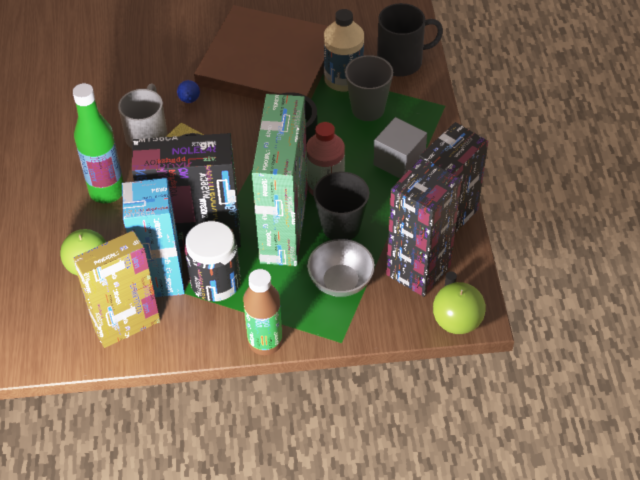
Input: Give the depth of the cup at column 368, row 86 relative to the camera.
a. 3.94 meters
b. 7.59 meters
c. 2.04 meters
Output: c
Input: Ranking pixel column 235, row 254 and the mug at column 407, row 44 by distance from the camera, which comes out farther?
a. the mug at column 407, row 44
b. pixel column 235, row 254
Output: a
Input: i need the depth for pixel column 19, row 100
a. 2.07 meters
b. 0.80 meters
c. 3.33 meters
d. 1.29 meters
Output: a
Input: Which one is farther, camera-wise: pixel column 522, row 211 or the block at column 399, row 147?
a. the block at column 399, row 147
b. pixel column 522, row 211
Output: b
